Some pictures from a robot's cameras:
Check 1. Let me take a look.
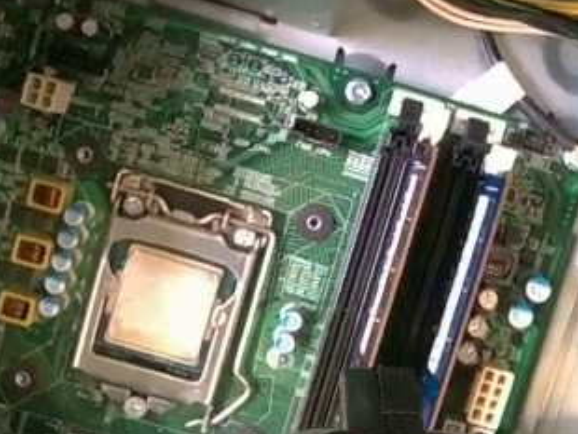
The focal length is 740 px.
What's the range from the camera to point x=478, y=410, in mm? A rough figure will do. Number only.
229
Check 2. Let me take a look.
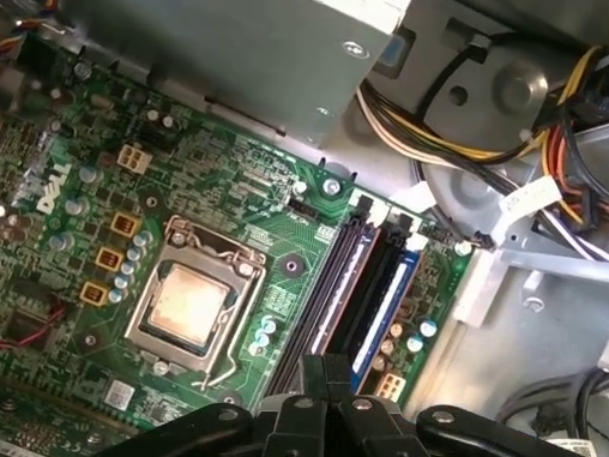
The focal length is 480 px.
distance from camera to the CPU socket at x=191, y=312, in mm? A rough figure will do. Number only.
226
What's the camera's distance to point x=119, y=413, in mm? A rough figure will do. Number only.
230
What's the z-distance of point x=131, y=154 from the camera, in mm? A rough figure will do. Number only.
221
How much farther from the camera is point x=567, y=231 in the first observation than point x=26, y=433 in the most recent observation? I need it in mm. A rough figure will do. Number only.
44
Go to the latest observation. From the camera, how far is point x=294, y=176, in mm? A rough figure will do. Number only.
233
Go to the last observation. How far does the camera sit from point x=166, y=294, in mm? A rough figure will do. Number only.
225
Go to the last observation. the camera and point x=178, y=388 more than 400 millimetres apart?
no
